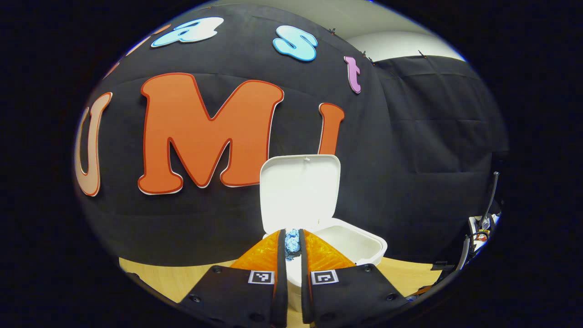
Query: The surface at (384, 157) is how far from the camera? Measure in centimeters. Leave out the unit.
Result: 72.7
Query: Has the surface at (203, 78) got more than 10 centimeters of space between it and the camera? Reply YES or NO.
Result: YES
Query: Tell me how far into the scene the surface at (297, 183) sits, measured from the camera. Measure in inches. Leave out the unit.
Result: 11.8
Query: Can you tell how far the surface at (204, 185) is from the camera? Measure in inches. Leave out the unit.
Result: 11.8
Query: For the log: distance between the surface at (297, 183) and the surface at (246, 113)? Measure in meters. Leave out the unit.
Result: 0.229
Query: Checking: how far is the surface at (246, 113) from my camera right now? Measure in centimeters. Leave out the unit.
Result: 32.8
